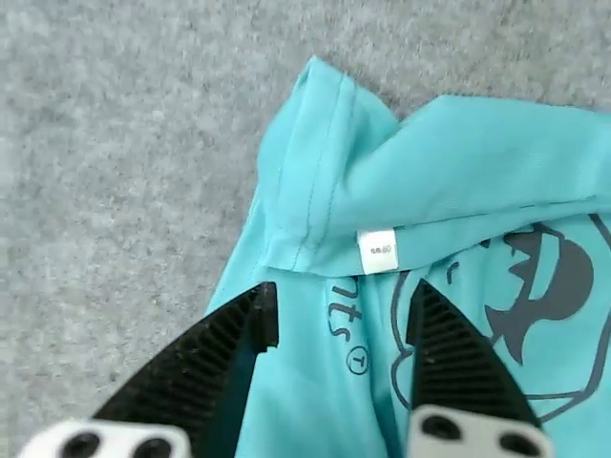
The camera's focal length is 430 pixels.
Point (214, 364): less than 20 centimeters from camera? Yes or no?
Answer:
yes
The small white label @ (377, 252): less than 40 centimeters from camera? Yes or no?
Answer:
yes
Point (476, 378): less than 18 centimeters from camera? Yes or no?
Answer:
yes
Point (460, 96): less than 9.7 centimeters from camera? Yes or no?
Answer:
no
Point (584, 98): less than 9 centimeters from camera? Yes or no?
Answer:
no
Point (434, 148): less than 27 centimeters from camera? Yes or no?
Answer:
yes
